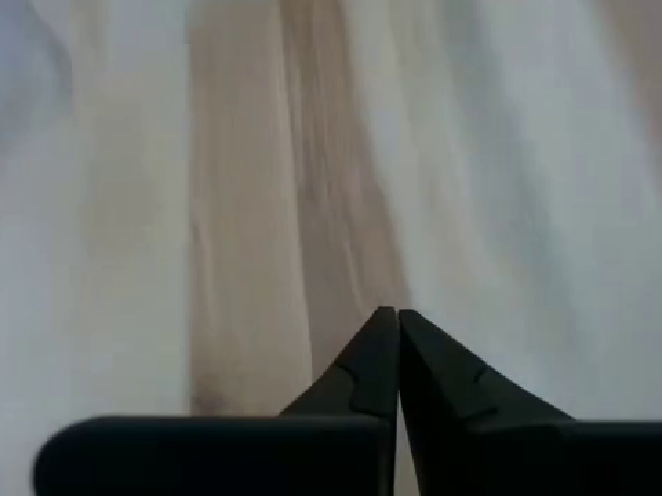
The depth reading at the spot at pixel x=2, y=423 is 165 millimetres.
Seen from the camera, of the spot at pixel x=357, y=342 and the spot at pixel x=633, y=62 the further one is the spot at pixel x=633, y=62.
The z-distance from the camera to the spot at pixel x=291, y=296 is 163 millimetres.
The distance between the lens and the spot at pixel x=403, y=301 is 155 millimetres.
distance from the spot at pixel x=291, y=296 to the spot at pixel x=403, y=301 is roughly 40 millimetres
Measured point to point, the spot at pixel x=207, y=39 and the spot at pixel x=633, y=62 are 185 millimetres apart.
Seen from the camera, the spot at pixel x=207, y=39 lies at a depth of 213 millimetres.
